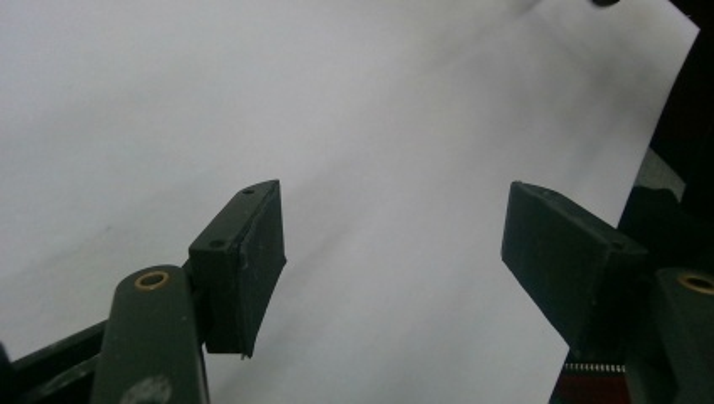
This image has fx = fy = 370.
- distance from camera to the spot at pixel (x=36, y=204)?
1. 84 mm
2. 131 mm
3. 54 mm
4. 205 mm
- 2
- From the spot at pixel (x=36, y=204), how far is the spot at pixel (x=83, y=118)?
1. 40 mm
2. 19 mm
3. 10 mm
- 1
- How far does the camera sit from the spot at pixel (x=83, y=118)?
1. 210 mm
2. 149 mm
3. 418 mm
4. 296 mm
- 2
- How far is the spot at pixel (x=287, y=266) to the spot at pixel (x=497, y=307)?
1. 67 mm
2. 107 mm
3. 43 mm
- 2
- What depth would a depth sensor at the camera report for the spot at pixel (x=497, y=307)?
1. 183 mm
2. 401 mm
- 1
